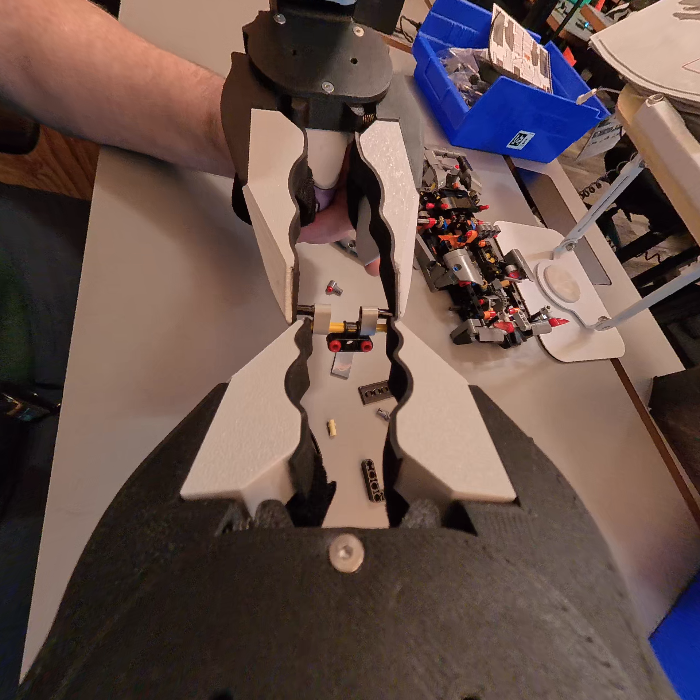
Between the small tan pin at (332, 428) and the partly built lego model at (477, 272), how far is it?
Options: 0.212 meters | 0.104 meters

0.212 meters

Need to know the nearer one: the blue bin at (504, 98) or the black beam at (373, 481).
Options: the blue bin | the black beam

the black beam

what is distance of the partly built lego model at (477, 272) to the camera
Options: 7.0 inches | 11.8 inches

11.8 inches

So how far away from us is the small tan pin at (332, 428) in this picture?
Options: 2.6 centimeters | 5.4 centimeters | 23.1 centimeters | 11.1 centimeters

23.1 centimeters

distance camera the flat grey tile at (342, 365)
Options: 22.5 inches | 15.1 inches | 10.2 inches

10.2 inches

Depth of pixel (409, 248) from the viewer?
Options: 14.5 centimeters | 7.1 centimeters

14.5 centimeters

